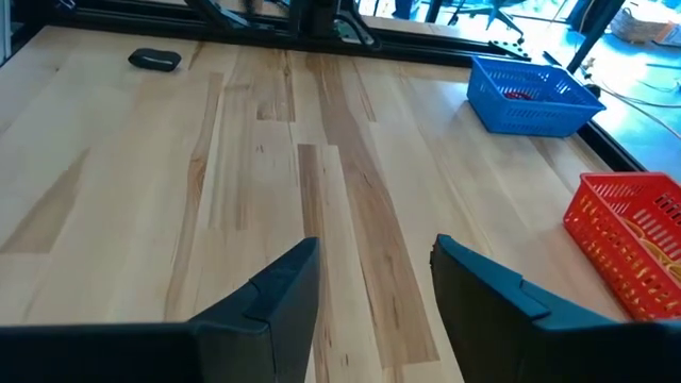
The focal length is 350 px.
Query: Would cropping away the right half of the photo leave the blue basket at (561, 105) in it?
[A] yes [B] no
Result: [B] no
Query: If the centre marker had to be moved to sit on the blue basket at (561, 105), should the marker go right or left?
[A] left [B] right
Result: [B] right
